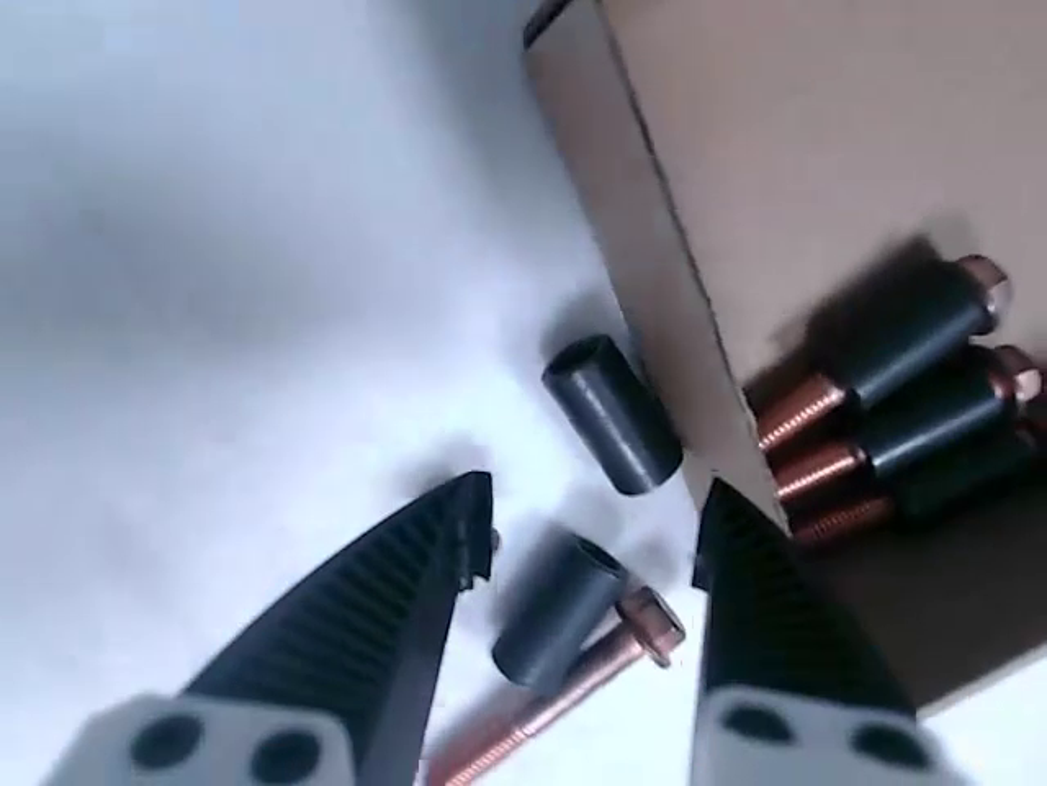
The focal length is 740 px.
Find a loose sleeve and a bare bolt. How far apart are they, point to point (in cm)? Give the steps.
Loose sleeve: at (611, 408), depth ~ 15.6 cm
Bare bolt: at (565, 696), depth ~ 17.7 cm
Offset across the image ~ 7.0 cm
Depth offset = 17.7 - 15.6 = 2.1 cm
Distance = sqrt(offset across the image**2 + depth offset**2) = sqrt(7.0**2 + 2.1**2) = 7.3 cm
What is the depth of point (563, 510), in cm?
17.6
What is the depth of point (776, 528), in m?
0.123
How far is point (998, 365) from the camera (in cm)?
17.0
